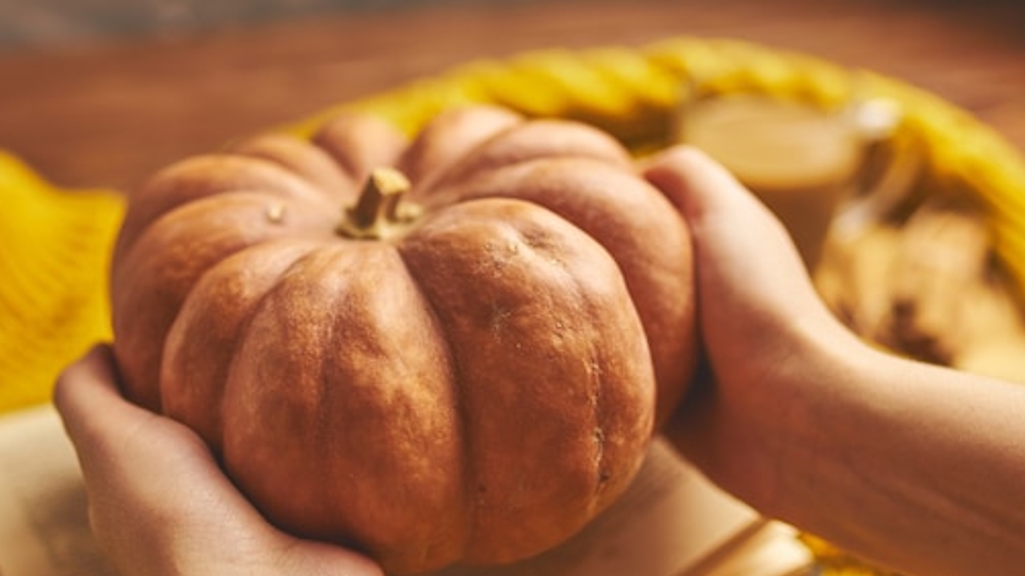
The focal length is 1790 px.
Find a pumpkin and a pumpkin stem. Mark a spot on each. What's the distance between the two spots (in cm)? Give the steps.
Pumpkin: at (411, 327), depth ≈ 55.3 cm
Pumpkin stem: at (378, 207), depth ≈ 60.0 cm
Offset in the image plane ≈ 3.9 cm
Depth offset = 60.0 − 55.3 = 4.7 cm
Distance = √(offset in the image plane² + depth offset²) = √(3.9² + 4.7²) = 6.1 cm
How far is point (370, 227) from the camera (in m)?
0.60
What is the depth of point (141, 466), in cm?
54.9
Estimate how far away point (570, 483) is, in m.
0.56
